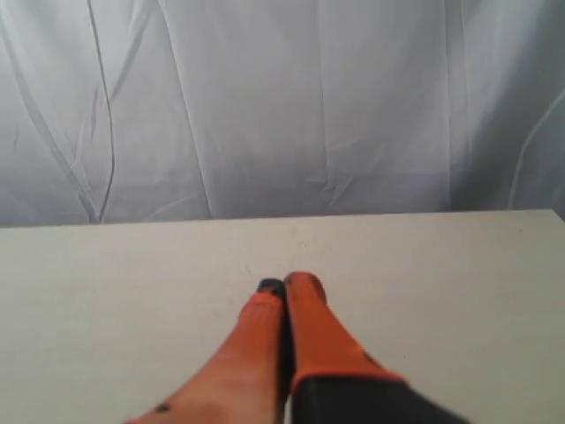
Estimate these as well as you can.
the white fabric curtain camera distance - 78.9 cm.
